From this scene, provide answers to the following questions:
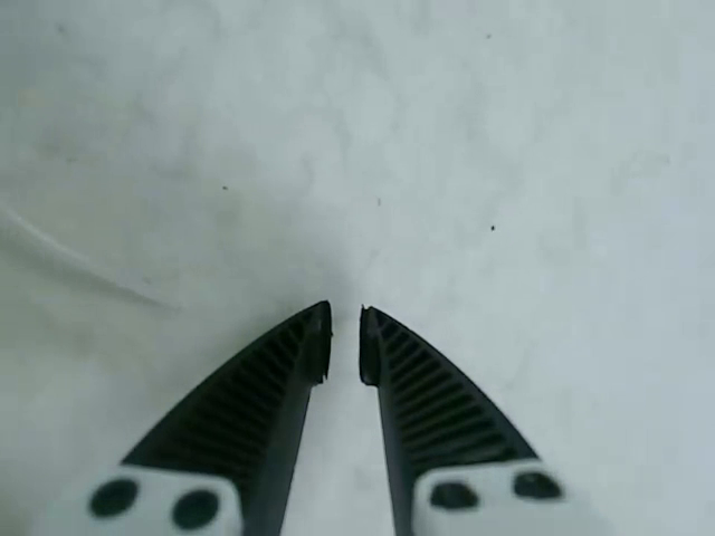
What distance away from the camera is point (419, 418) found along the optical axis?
92 mm

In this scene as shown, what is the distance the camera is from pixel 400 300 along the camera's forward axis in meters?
0.14

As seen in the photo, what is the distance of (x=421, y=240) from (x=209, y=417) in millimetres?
71

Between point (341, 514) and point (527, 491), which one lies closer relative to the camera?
point (527, 491)

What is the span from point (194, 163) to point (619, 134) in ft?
0.38

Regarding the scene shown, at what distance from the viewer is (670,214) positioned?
148 millimetres

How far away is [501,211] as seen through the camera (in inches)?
5.47

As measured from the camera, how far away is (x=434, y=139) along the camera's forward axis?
0.436ft

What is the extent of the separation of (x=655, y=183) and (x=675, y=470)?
90mm

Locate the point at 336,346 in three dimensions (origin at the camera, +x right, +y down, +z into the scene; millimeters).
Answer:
(-9, 21, 137)

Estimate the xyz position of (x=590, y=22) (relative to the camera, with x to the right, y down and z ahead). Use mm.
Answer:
(59, -66, 136)

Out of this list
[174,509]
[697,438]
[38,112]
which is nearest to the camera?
[174,509]

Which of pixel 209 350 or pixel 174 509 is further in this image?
pixel 209 350

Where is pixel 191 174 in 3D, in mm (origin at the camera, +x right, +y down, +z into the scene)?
(-44, -23, 124)

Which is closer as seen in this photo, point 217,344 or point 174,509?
point 174,509

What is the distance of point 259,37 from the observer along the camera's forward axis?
122 mm

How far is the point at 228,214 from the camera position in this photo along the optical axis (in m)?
0.13

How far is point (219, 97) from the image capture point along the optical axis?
0.402ft

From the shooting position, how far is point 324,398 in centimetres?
13.8

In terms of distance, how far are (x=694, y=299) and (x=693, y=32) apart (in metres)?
0.08

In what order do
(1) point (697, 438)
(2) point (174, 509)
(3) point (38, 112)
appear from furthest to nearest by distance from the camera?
(1) point (697, 438), (3) point (38, 112), (2) point (174, 509)

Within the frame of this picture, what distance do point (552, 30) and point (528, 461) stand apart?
0.361 ft

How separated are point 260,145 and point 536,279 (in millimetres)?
84
